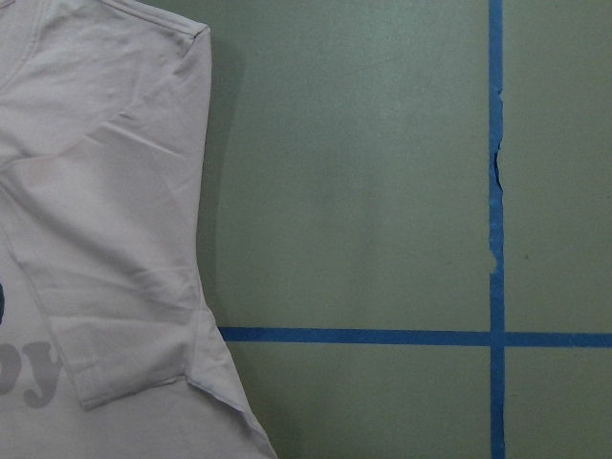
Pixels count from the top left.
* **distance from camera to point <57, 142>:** 31.5 centimetres
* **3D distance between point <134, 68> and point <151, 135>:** 5.2 centimetres
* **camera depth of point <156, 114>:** 31.6 centimetres
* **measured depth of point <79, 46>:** 32.1 centimetres
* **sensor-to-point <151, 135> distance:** 31.5 centimetres
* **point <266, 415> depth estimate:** 30.0 centimetres
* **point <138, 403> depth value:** 29.8 centimetres
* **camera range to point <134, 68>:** 32.0 centimetres
